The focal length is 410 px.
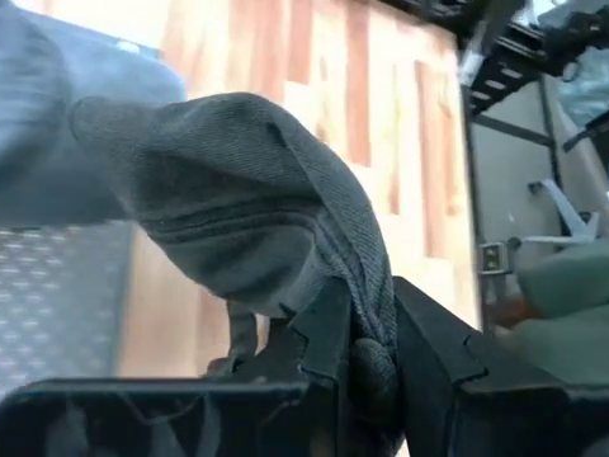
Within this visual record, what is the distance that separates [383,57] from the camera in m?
0.648

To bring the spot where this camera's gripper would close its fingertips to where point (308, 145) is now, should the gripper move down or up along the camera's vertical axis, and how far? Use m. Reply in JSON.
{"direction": "up", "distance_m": 0.044}

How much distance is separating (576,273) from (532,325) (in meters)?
0.209

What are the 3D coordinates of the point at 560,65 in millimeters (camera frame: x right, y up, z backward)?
(529, 338, -813)

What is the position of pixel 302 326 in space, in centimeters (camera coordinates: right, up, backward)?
(0.0, -1.8, -7.6)

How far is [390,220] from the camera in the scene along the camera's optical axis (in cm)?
57.3

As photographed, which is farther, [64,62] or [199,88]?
[199,88]

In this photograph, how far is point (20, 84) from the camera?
0.251m

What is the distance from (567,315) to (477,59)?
0.807 meters

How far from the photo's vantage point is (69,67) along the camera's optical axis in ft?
0.890

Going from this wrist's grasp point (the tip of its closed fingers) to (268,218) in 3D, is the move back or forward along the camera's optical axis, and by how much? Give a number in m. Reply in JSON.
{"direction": "forward", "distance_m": 0.025}

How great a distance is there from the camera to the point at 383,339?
0.091 meters

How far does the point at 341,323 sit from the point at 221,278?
79 millimetres

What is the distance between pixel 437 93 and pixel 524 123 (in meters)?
1.858

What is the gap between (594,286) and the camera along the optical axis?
1.041 meters

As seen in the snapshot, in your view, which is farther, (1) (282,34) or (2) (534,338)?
(2) (534,338)

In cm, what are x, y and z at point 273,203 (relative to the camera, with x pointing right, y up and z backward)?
(-1.0, 0.8, -13.1)

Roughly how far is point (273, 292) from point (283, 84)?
1.540 feet

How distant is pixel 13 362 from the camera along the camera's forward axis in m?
0.261

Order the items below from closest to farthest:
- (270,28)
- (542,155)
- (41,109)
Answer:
(41,109), (270,28), (542,155)

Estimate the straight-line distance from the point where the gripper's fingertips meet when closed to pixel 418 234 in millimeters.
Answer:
501

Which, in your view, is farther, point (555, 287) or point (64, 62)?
point (555, 287)

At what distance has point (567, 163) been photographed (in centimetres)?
228.6

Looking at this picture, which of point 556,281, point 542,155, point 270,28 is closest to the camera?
point 270,28

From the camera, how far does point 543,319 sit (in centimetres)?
119.3

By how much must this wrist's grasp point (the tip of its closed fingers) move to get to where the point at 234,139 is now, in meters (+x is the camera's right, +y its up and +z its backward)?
(-0.039, 0.047, -0.018)

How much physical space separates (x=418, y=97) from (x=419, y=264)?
0.278 meters
